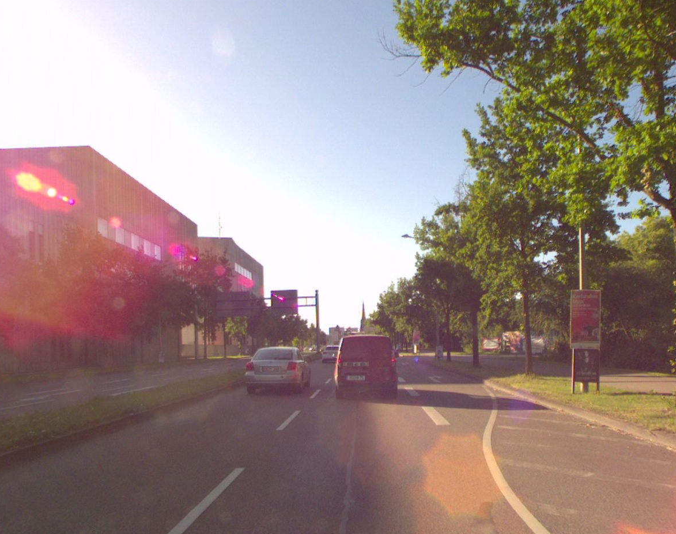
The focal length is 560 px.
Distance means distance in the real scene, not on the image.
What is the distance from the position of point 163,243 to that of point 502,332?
46.3 metres

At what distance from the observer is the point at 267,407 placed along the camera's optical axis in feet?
43.2

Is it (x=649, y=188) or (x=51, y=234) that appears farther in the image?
(x=51, y=234)

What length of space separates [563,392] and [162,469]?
1122 cm

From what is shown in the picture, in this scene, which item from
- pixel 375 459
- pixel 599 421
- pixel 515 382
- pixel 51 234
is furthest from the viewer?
pixel 51 234

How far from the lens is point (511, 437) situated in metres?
8.34

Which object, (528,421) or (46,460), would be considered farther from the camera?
(528,421)

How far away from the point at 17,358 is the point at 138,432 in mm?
40207

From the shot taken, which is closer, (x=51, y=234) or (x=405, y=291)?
(x=51, y=234)

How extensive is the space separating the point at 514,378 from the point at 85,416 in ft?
46.0

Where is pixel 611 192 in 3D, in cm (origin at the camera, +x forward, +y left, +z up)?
(827, -406, 107)

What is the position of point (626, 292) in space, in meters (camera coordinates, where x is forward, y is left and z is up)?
(27.18, -14.39, -1.30)

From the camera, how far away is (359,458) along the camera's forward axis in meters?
7.03

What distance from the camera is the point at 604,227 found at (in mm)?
18821

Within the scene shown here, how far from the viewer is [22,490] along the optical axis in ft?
19.4

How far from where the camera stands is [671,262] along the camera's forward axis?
3084 cm

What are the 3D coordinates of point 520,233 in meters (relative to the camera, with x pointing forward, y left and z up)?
(18.04, -5.93, 1.03)

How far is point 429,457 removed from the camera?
7.05m

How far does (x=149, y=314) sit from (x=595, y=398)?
141ft

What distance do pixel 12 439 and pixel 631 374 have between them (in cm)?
1898

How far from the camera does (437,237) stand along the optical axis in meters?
30.8

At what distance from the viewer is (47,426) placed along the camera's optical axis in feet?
28.7

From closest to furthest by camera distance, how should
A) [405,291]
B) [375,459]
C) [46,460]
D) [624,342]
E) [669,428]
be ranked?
[375,459] < [46,460] < [669,428] < [624,342] < [405,291]
